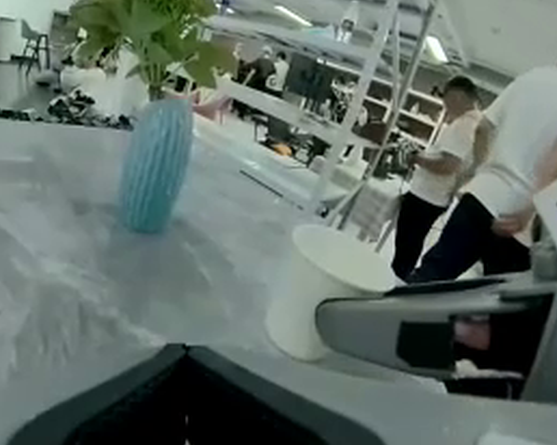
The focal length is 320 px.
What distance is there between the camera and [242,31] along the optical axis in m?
1.976

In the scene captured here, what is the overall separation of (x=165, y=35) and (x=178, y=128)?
0.072 m

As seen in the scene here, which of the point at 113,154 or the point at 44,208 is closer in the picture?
the point at 44,208

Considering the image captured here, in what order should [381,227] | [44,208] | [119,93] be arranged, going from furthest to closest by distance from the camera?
[119,93] > [381,227] > [44,208]

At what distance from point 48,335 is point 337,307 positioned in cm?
15.7

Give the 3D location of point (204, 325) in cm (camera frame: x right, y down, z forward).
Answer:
(-4.7, 7.0, 21.2)

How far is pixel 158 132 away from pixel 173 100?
28 millimetres

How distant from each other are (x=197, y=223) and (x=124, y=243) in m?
0.091

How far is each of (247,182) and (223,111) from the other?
3.521 meters

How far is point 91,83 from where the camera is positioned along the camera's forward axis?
9.235 feet

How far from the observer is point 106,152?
0.389 meters

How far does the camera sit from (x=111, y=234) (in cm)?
24.9

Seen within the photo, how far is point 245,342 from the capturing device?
21.5 centimetres

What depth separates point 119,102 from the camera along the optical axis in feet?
8.212

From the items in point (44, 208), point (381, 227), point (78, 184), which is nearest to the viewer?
point (44, 208)

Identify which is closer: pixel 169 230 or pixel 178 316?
pixel 178 316

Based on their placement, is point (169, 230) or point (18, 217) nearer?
point (18, 217)

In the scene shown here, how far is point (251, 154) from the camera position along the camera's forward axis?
2172 millimetres

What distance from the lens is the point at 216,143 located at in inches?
86.91

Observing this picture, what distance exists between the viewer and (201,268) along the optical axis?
0.264 meters

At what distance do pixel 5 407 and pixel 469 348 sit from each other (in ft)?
0.662

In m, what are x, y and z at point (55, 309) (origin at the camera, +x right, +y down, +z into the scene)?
(-0.128, 0.056, 0.162)

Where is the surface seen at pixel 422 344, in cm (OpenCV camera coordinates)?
(6.5, 5.4, 14.4)
